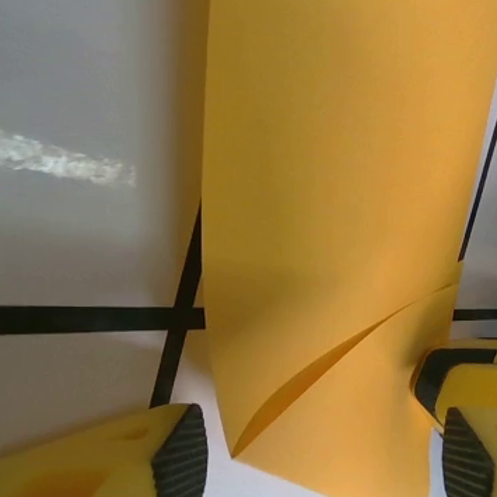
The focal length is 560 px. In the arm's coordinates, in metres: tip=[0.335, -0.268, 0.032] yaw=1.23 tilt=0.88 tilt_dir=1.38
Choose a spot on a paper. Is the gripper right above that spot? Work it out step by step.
Paper: at (361, 4)
Where the gripper would land: (245, 385)
Error right in the picture ≈ 0.032 m
Error up in the picture ≈ 0.069 m
Picture right, in the arm's axes = (cos(yaw), sin(yaw)) = (cos(1.23), sin(1.23)) = (0.334, 0.942)
Picture up, in the arm's axes = (-sin(yaw), cos(yaw)) = (-0.942, 0.334)
Move = error right × picture right + error up × picture up = 0.032 × (0.334, 0.942) + 0.069 × (-0.942, 0.334) = (-0.054, 0.053) m
Goal = tip + move = (0.335, -0.268) + (-0.054, 0.053) = (0.281, -0.215) m
Distance to move = √((-0.054)² + 0.053²) = 0.076 m
Lined up (within 0.02 m)? 0.076 ≥ 0.02, so no
